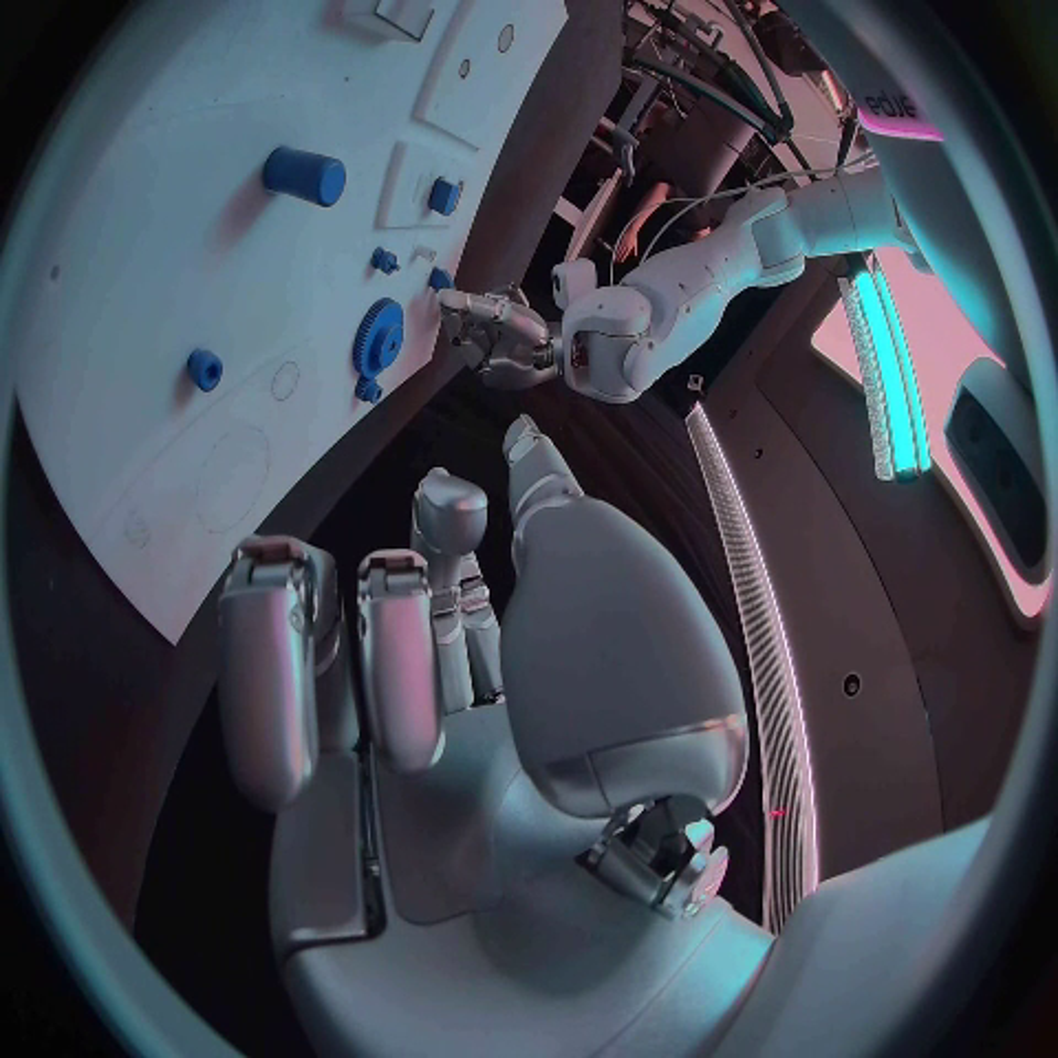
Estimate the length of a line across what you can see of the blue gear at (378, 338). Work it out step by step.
True size ≈ 5.8 cm
Edge pixels: (366, 377), (392, 299)
Size in the image = √((392 - 366)² + (377 - 299)²) = 82 px
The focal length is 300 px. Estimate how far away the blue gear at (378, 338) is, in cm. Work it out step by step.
Depth = focal length × true size / size in the image = 300 × 5.8 / 82 = 21.2 cm
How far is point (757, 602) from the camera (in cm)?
126.0
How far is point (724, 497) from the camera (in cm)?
177.2
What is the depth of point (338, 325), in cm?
17.2
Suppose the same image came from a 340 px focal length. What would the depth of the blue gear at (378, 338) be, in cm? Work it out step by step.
Depth = focal length × true size / size in the image = 340 × 5.8 / 82 = 24.0 cm
